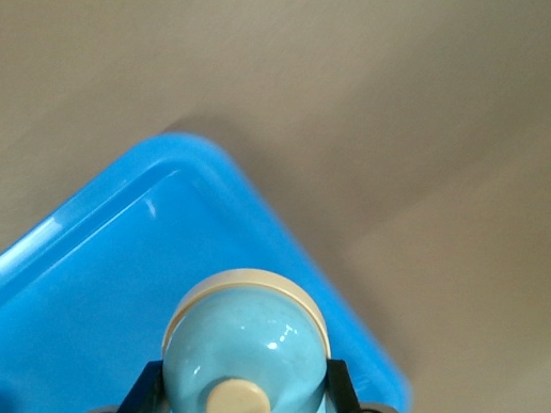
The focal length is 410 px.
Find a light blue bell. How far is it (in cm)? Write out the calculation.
Location: (243, 370)
Opposite edges: (162, 362), (326, 362)
Size in the image = 326 - 162 = 164 px
Real size ≈ 5.4 cm
Distance from the camera = focal length * real size / size in the image = 410 * 5.4 / 164 = 13.5 cm
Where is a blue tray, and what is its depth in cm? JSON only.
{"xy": [68, 291], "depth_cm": 25.5}
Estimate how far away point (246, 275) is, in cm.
15.1
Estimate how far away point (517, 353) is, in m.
0.33
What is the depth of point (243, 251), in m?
0.27
